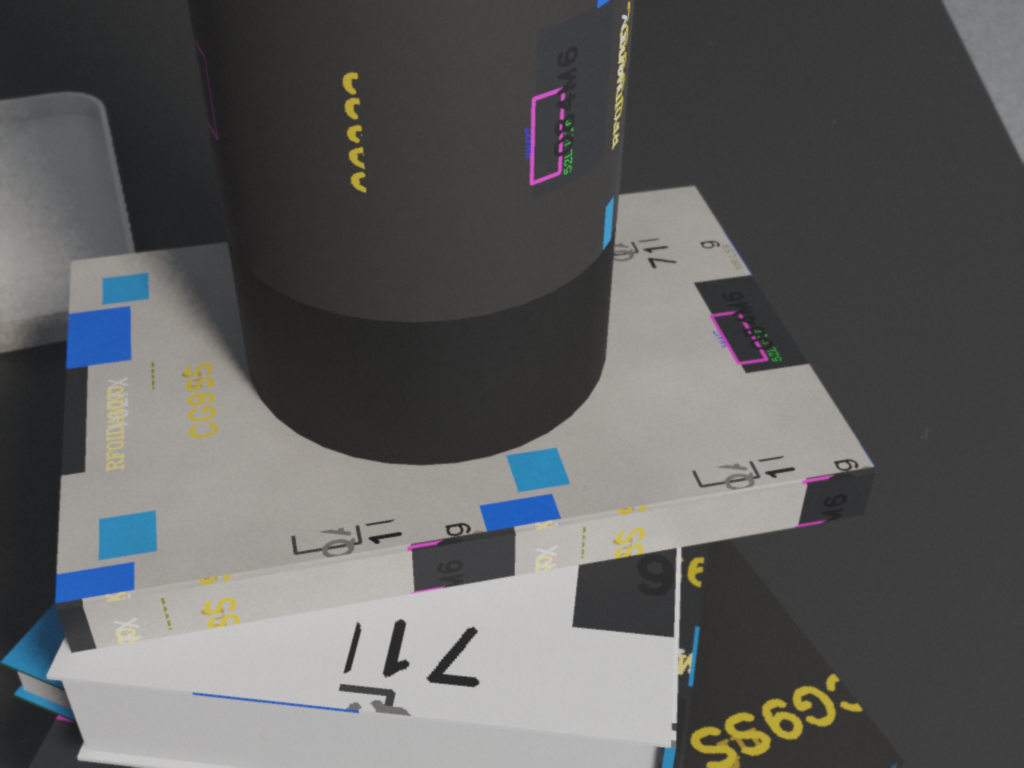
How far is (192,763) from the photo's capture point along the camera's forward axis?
27.1 cm

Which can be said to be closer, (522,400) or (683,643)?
(522,400)

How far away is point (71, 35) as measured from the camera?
67.0 centimetres

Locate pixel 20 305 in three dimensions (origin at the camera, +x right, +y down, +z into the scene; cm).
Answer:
(-18.9, -3.0, 48.8)

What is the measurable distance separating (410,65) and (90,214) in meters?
0.358

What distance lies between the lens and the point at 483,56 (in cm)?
21.8

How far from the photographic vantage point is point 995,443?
17.29 inches

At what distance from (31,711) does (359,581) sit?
14.4 cm

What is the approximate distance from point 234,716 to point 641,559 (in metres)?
0.092

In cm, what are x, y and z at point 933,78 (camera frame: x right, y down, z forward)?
(21.4, -15.5, 64.3)

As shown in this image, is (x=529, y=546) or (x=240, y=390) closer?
(x=529, y=546)

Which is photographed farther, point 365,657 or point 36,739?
point 36,739

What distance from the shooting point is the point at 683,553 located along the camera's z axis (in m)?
0.337

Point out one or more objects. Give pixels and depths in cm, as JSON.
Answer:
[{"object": "book", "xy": [341, 529], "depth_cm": 26.4}]

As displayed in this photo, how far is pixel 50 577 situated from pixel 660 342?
0.677 ft

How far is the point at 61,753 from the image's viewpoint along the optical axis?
0.289 m

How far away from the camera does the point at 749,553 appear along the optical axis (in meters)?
0.400

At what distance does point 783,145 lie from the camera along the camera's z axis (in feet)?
1.940
